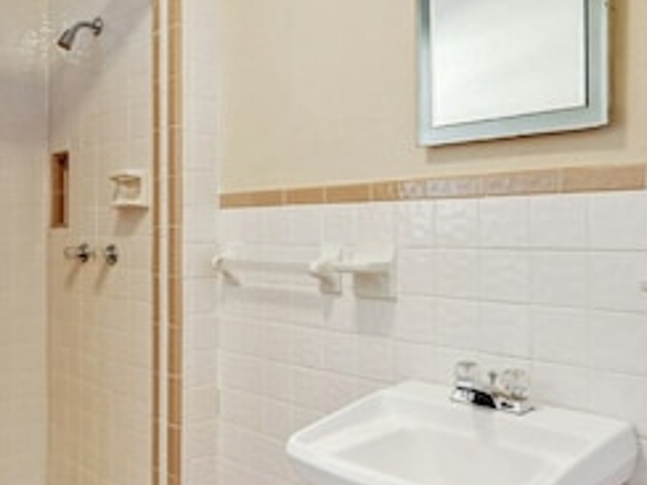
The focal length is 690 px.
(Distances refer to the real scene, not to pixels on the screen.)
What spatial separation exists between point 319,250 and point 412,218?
0.98 feet

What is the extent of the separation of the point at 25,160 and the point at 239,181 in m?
1.17

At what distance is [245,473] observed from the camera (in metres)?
2.10

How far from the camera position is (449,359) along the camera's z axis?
65.2 inches

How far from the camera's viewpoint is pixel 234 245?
2142mm

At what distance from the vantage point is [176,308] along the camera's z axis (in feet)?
6.92

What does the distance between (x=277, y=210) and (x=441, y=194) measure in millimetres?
537

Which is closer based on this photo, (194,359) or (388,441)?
(388,441)

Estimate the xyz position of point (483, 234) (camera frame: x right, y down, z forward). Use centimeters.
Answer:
(33, -2, 160)

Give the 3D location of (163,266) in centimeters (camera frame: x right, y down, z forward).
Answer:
(-52, 8, 213)

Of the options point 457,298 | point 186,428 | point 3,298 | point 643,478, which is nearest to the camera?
point 643,478

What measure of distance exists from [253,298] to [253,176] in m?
0.37

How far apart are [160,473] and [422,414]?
0.99 metres

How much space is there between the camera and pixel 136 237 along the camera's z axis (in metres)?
2.31

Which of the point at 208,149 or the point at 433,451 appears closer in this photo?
the point at 433,451

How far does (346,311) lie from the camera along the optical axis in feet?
6.06

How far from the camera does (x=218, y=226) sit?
2.19 meters

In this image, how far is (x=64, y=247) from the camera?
8.83 feet

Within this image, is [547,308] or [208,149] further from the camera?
[208,149]

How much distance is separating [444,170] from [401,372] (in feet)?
1.62

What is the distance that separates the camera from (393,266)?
5.72 feet

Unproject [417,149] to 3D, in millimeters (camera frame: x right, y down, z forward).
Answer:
(207, -220, 1725)

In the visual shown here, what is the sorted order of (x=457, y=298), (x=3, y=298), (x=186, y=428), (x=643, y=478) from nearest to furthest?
(x=643, y=478) → (x=457, y=298) → (x=186, y=428) → (x=3, y=298)
